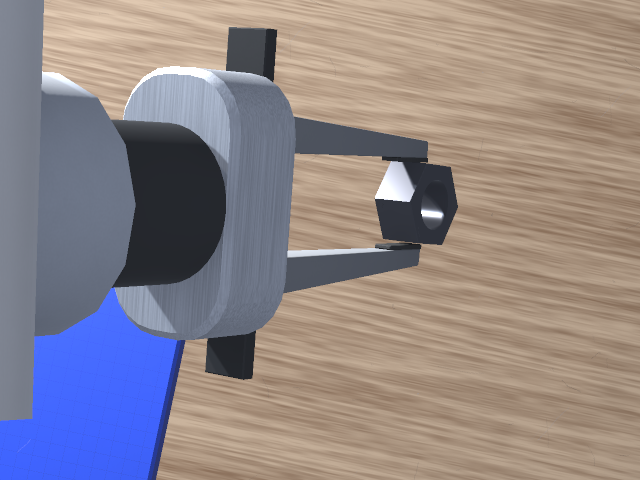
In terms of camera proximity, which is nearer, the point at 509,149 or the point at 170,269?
the point at 170,269

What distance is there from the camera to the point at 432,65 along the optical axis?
5.169 feet

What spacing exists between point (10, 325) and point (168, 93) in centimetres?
14.4

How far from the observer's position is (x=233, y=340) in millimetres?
557

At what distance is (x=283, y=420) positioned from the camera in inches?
60.95

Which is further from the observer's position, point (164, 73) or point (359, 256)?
point (359, 256)

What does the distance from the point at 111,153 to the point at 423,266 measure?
111.9cm

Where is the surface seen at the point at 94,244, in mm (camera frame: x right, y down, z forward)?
(-63, 1, 447)

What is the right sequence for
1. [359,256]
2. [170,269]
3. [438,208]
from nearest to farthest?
[170,269]
[359,256]
[438,208]

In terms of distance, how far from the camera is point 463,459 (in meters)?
1.544

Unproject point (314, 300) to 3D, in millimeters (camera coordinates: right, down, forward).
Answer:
(-5, 59, 1557)

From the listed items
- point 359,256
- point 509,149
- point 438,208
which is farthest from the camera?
point 509,149

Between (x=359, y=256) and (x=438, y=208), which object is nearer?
(x=359, y=256)

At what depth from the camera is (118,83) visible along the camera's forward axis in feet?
5.170

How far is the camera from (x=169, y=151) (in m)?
0.496

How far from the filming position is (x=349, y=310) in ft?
5.106

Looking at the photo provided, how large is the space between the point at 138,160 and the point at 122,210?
0.108 feet

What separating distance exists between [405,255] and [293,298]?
922 millimetres

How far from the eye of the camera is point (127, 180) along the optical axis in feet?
1.495

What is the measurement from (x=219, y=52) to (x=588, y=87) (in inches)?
14.33

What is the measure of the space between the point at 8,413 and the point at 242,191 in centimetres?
13.8

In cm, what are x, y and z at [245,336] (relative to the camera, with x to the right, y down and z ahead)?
(-2.6, 3.3, 55.4)

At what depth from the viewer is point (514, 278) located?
61.34 inches
